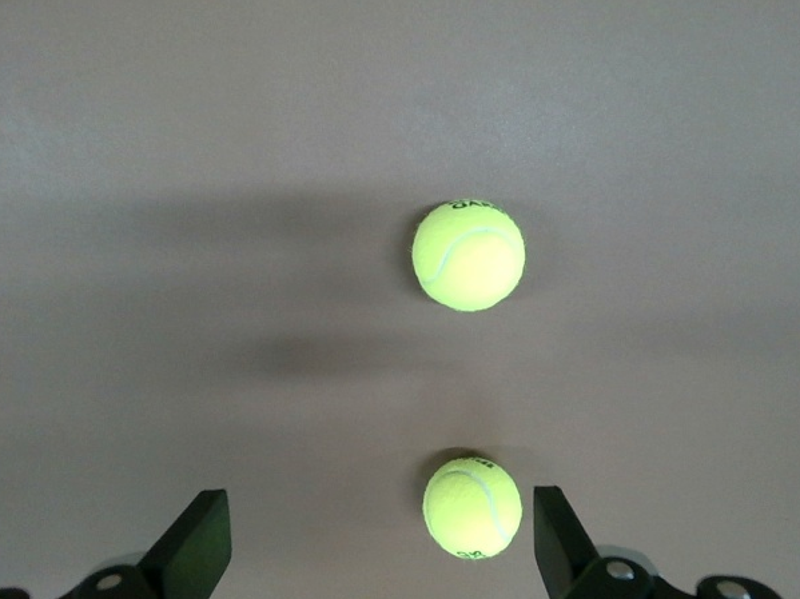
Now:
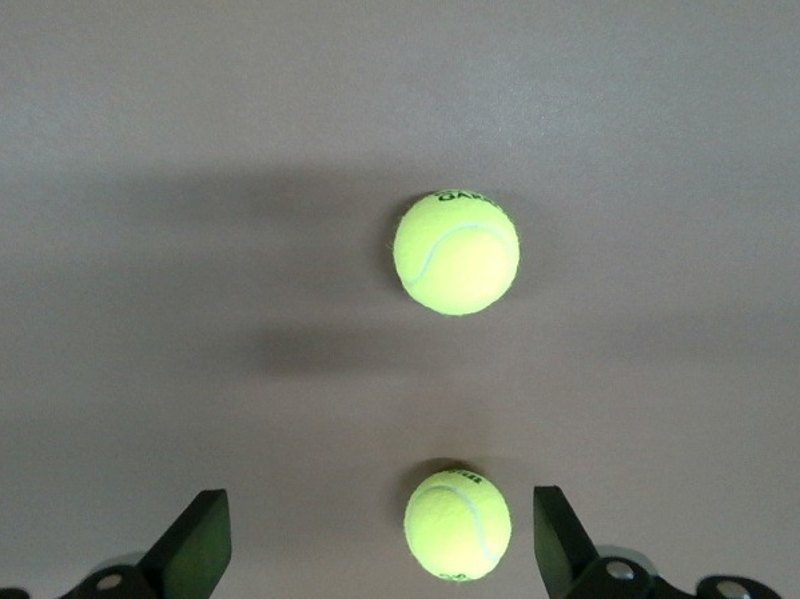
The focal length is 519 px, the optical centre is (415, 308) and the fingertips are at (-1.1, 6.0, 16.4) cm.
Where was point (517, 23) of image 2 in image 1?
[519, 51]
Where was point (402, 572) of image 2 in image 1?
[420, 556]
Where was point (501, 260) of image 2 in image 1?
[509, 261]
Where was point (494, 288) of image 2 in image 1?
[503, 287]
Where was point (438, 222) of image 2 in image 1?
[453, 227]
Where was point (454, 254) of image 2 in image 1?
[468, 255]
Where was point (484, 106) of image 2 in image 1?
[490, 124]
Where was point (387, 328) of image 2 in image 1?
[405, 326]
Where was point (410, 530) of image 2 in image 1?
[428, 512]
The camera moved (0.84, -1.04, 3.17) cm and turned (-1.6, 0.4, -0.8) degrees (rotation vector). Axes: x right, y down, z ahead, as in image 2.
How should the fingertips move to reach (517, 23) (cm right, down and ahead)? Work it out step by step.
In image 1: (519, 51)
Lens distortion: small
With the camera's turn undone = (519, 51) rotated by (1.6, -0.4, 0.8) degrees = (520, 35)
Disparity in y = 35 - 23 = 12 px
Pixels from centre = 35 - 308 = -273 px
Depth = (focal length × move down - pixels from centre × move ahead) / disparity = (519 × (-1.04) - (-273) × 3.17) / 12 = (-539.76 - (-865.41)) / 12 = 325.65 / 12 = 27.1 cm
Right of the camera ≈ 5.4 cm
Down from the camera ≈ -15.1 cm
From the fingertips = (right, down, depth) - fingertips = (5.4, -15.1, 27.1) - (-1.1, 6.0, 16.4) = (6.5, -21.1, 10.7) cm
Would the fingertips close on that exact spot? no
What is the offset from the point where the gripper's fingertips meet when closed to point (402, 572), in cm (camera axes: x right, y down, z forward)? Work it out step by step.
In image 1: (420, 556)
Lens distortion: small
With the camera's turn undone = (420, 556) rotated by (1.6, -0.4, 0.8) degrees = (413, 538)
Disparity in y = 538 - 572 = -34 px
Pixels from centre = 538 - 308 = 230 px
Depth = (focal length × move down - pixels from centre × move ahead) / disparity = (519 × (-1.04) - 230 × 3.17) / (-34) = (-539.76 - 729.1) / (-34) = -1268.86 / (-34) = 37.3 cm
Right of the camera ≈ -1.0 cm
Down from the camera ≈ 19.1 cm
From the fingertips = (right, down, depth) - fingertips = (-1.0, 19.1, 37.3) - (-1.1, 6.0, 16.4) = (0.1, 13.1, 20.9) cm
Would the fingertips close on that exact spot? no
